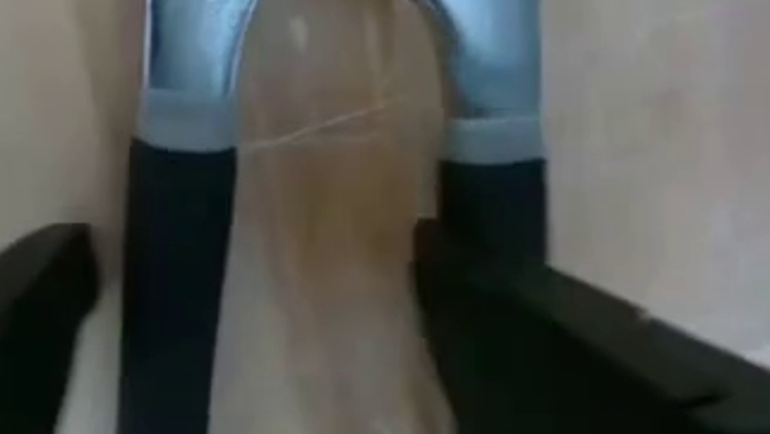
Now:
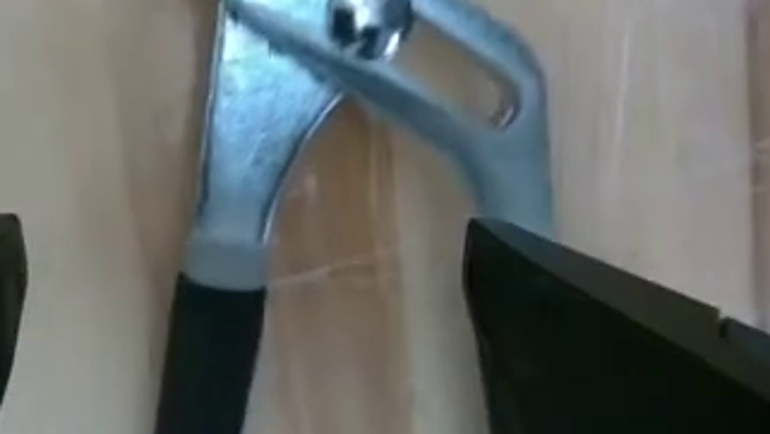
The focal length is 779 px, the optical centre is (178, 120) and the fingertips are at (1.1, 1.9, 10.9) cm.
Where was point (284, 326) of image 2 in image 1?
[270, 192]
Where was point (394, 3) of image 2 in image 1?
out of view
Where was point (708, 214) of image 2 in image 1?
[756, 47]
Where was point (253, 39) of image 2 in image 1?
out of view
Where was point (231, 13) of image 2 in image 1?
out of view
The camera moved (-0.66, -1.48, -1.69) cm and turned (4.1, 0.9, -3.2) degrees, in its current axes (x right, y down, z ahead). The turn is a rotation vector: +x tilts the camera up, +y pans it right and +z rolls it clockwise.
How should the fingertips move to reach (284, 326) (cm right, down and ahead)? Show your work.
Same point in image 1: (270, 192)
Lens distortion: small
With the camera's turn undone = (270, 192) rotated by (-4.1, -0.9, 3.2) degrees = (253, 253)
Shift in y = 253 - 326 = -73 px
Pixels from centre = 253 - 120 = 133 px
Depth = (focal length * move down - pixels from centre * move ahead) / shift = (779 * (-1.48) - 133 * (-1.69)) / (-73) = (-1152.92 - (-224.77)) / (-73) = -928.15 / (-73) = 12.7 cm
Right of the camera = (x - centre x) * depth / focal length = (284 - 178) * 12.7 / 779 = 1.7 cm
Down from the camera = (y - centre y) * depth / focal length = (326 - 120) * 12.7 / 779 = 3.4 cm
Offset = (right, down, depth) - fingertips = (1.7, 3.4, 12.7) - (1.1, 1.9, 10.9) = (0.6, 1.5, 1.8) cm
Is that point where the fingertips would close? no
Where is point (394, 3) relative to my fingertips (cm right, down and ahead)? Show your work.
Same point in image 1: out of view, so can't triangulate
Estimated depth ≈ 11.2 cm
Right of the camera = (x - centre x) * depth / focal length = (394 - 178) * 11.2 / 779 = 3.1 cm
Down from the camera = (y - centre y) * depth / focal length = (3 - 120) * 11.2 / 779 = -1.7 cm
Offset = (right, down, depth) - fingertips = (3.1, -1.7, 11.2) - (1.1, 1.9, 10.9) = (2.0, -3.6, 0.3) cm
Is that point where the fingertips would close? no
